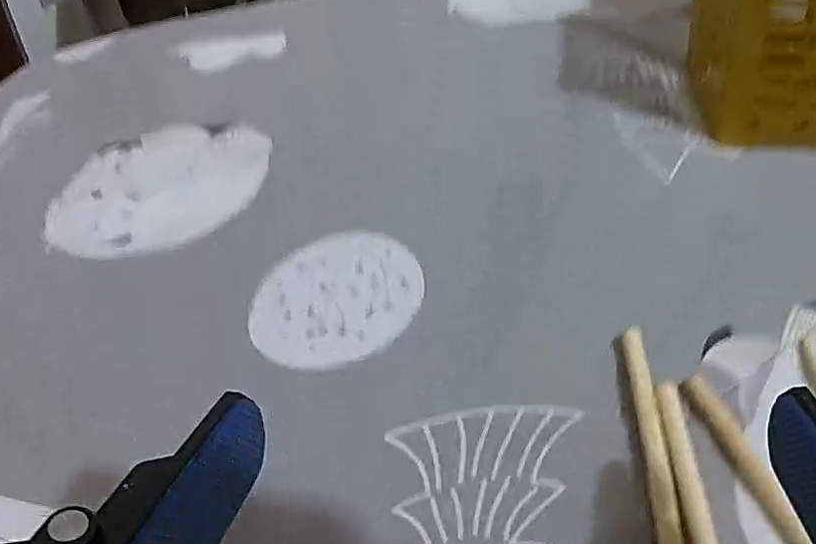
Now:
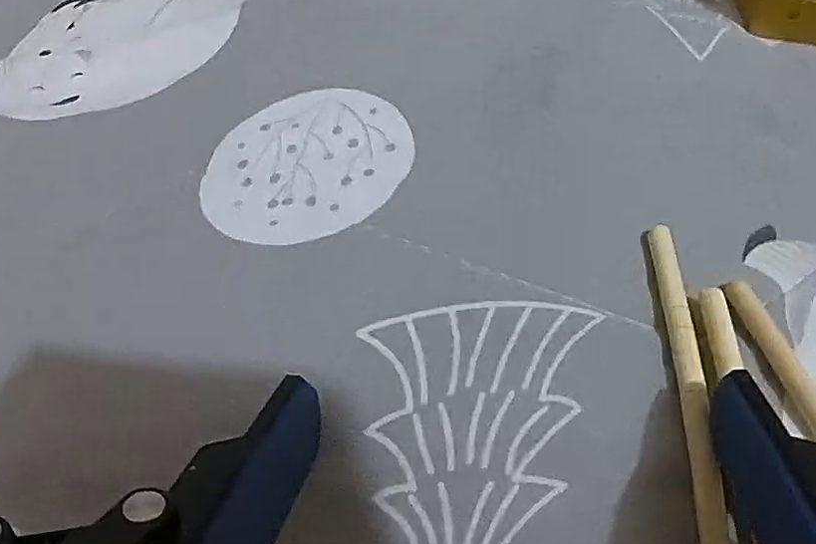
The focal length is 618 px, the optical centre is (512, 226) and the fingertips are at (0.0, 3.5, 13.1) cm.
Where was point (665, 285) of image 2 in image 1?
[634, 378]
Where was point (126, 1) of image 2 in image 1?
[165, 148]
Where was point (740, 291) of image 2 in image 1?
[697, 385]
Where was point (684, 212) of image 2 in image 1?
[652, 319]
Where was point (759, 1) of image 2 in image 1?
[722, 114]
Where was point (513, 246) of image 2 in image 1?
[508, 361]
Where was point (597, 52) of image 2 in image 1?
[576, 183]
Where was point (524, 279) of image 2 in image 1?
[516, 387]
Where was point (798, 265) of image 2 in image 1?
[752, 356]
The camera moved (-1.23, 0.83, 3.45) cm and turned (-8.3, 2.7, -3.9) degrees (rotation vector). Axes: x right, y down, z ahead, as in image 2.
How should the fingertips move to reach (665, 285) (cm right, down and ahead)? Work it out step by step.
Same point in image 1: (634, 378)
Lens distortion: small
Corrected for the turn = (634, 378) rotated by (8.3, -2.7, 3.9) degrees = (594, 292)
Disparity in x = 594 - 665 = -71 px
Pixels from centre = 594 - 512 = 82 px
Depth = (focal length × move right - pixels from centre × move ahead) / disparity = (618 × (-1.23) - 82 × 3.45) / (-71) = (-760.14 - 282.9) / (-71) = -1043.04 / (-71) = 14.7 cm
Right of the camera = (x - centre x) × depth / focal length = (665 - 512) × 14.7 / 618 = 3.6 cm
Down from the camera = (y - centre y) × depth / focal length = (285 - 226) × 14.7 / 618 = 1.4 cm
Offset = (right, down, depth) - fingertips = (3.6, 1.4, 14.7) - (0.0, 3.5, 13.1) = (3.6, -2.1, 1.6) cm
Between the fingers? no
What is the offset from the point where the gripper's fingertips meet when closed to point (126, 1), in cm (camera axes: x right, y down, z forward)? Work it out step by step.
Same point in image 1: (165, 148)
Lens distortion: too large to triangulate
Depth by eye ≈ 22.0 cm
Right of the camera ≈ -17.0 cm
Down from the camera ≈ -9.9 cm
Offset = (right, down, depth) - fingertips = (-17.0, -9.9, 22.0) - (0.0, 3.5, 13.1) = (-17.0, -13.4, 8.9) cm
Between the fingers? no
